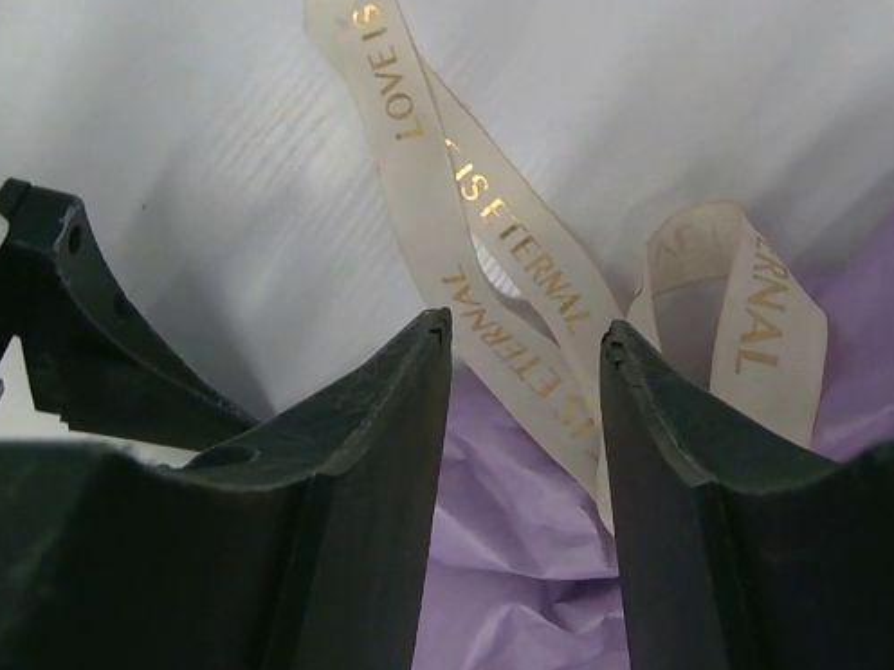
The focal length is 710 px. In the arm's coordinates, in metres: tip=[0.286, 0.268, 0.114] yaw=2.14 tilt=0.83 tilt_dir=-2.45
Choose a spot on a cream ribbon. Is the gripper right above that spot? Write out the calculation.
Cream ribbon: pixel (453, 190)
Going straight down, the gripper lands at: (564, 282)
Offset right in the image ~ -0.039 m
Offset up in the image ~ 0.032 m
Image right, in the arm's axes = (cos(yaw), sin(yaw)) = (cos(2.14), sin(2.14)) = (-0.539, 0.842)
Image up, in the arm's axes = (-sin(yaw), cos(yaw)) = (-0.842, -0.539)
Move = offset right * image right + offset up * image up = -0.039 * (-0.539, 0.842) + 0.032 * (-0.842, -0.539) = (-0.006, -0.050) m
Goal = tip + move = (0.286, 0.268) + (-0.006, -0.050) = (0.280, 0.218) m
Distance to move = sqrt((-0.006)**2 + (-0.050)**2) = 0.050 m
Lined up (within 0.02 m)? 0.050 >= 0.02, so no
